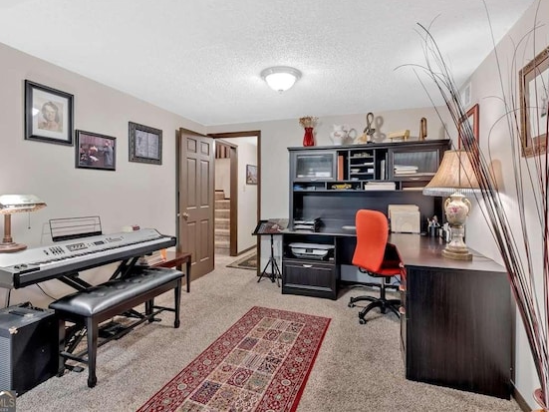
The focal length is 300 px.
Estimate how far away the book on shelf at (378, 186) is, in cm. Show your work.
Endpoints: (364, 185), (395, 185)
True size ≈ 38.1 cm
Size in the image = 395 - 364 = 31 px
Depth = focal length × true size / size in the image = 300 × 38.1 / 31 = 368.7 cm
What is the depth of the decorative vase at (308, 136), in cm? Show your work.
Endpoints: (308, 126), (308, 146)
True size ≈ 26.8 cm
Size in the image = 146 - 126 = 20 px
Depth = focal length × true size / size in the image = 300 × 26.8 / 20 = 402.0 cm
